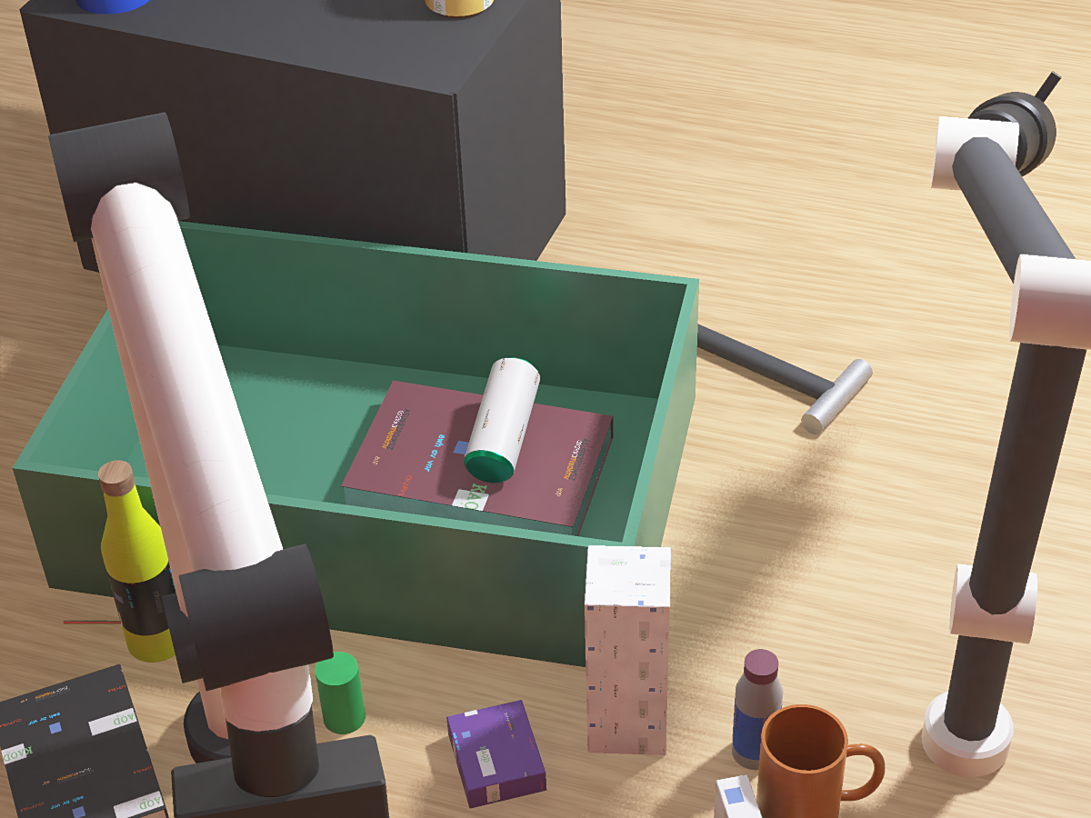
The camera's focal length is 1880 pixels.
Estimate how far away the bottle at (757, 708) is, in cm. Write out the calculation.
Real size ≈ 3.7 cm
Edge pixels: (735, 707), (776, 710)
Size in pixels = √((776 - 735)² + (710 - 707)²) = 41 px
Distance from the camera = focal length × real size / size in pixels = 1880 × 3.7 / 41 = 169.7 cm
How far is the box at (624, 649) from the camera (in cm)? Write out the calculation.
Real size ≈ 7.1 cm
Edge pixels: (585, 649), (667, 651)
Size in pixels = √((667 - 585)² + (651 - 649)²) = 82 px
Distance from the camera = focal length × real size / size in pixels = 1880 × 7.1 / 82 = 162.8 cm
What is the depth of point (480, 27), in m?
2.006
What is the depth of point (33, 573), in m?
1.927
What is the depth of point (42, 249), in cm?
233.0
